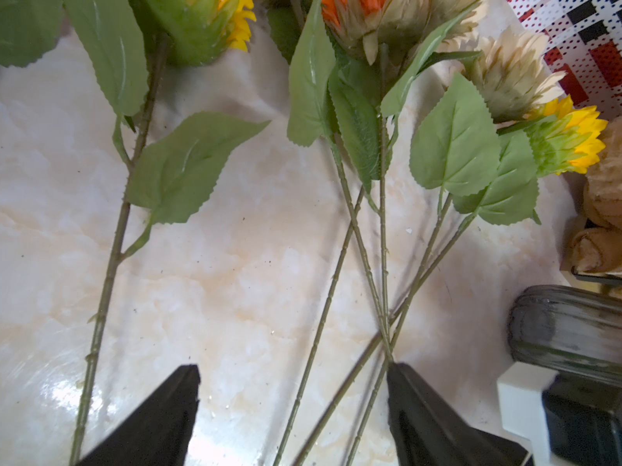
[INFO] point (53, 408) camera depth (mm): 138
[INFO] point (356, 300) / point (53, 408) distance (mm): 208
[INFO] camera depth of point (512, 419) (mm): 158
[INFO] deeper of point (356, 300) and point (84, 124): point (356, 300)
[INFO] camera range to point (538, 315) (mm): 289
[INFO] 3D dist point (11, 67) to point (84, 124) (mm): 42
